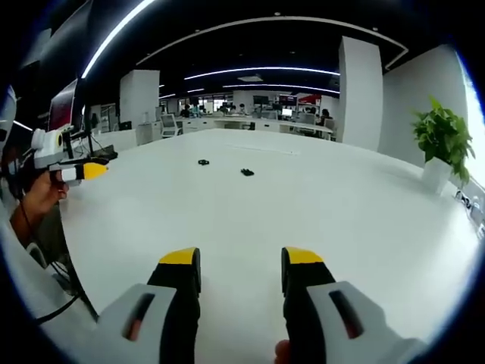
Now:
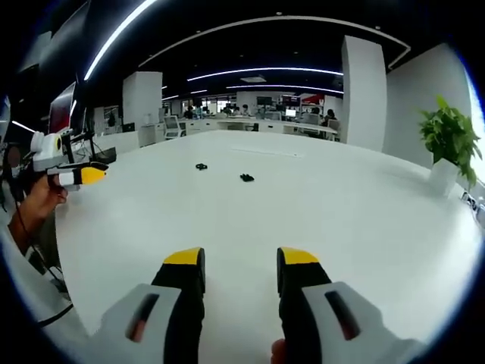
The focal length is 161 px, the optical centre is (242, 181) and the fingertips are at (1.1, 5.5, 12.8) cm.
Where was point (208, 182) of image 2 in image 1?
[208, 179]
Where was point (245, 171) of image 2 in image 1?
[246, 167]
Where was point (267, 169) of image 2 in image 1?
[266, 167]
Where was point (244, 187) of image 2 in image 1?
[244, 184]
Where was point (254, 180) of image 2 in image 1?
[254, 176]
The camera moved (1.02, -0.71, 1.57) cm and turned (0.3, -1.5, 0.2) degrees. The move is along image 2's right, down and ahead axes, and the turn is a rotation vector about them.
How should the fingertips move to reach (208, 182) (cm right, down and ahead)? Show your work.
Match in image 1: (208, 179)
Lens distortion: small
Corrected for the turn = (208, 179) rotated by (-0.3, 1.5, -0.2) degrees = (212, 180)
Shift in x = 212 - 208 = 4 px, too small to triangulate
Estimated depth ≈ 30.9 cm
Right of the camera = (x - centre x) × depth / focal length = (208 - 242) × 30.9 / 161 = -6.5 cm
Down from the camera = (y - centre y) × depth / focal length = (182 - 181) × 30.9 / 161 = 0.2 cm
Offset = (right, down, depth) - fingertips = (-6.5, 0.2, 30.9) - (1.1, 5.5, 12.8) = (-7.6, -5.3, 18.1) cm
Between the fingers? no
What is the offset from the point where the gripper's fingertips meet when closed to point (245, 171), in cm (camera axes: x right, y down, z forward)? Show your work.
Match in image 1: (246, 167)
Lens distortion: small
Corrected for the turn = (246, 167) rotated by (-0.3, 1.5, -0.2) degrees = (250, 168)
Shift in x = 250 - 245 = 5 px, too small to triangulate
Estimated depth ≈ 36.4 cm
Right of the camera ≈ 0.9 cm
Down from the camera ≈ -2.2 cm
Offset = (right, down, depth) - fingertips = (0.9, -2.2, 36.4) - (1.1, 5.5, 12.8) = (-0.2, -7.7, 23.6) cm
Between the fingers? no
